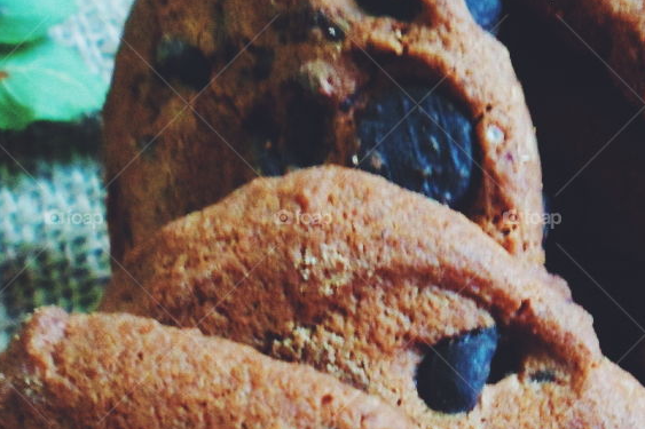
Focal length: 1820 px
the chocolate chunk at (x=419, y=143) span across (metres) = 0.012
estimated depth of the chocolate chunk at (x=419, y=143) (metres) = 0.156
